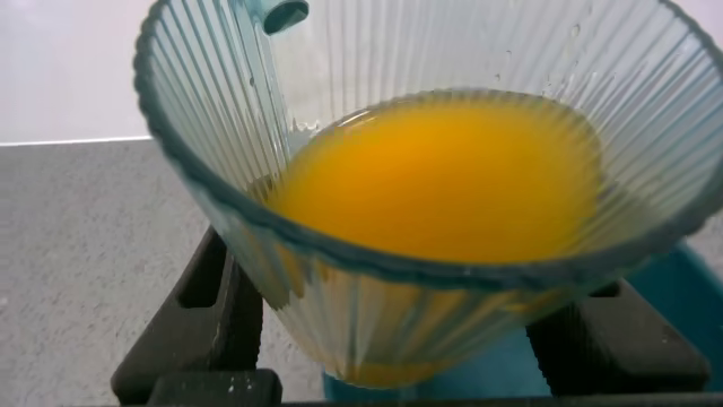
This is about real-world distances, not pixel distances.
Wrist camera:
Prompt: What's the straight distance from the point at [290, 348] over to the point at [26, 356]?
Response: Somewhere around 28.3 cm.

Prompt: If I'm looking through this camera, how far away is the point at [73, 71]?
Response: That's 45.1 cm.

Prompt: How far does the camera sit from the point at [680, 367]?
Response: It's about 6.3 cm away.

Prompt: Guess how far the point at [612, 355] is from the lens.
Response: Its depth is about 6.6 cm.

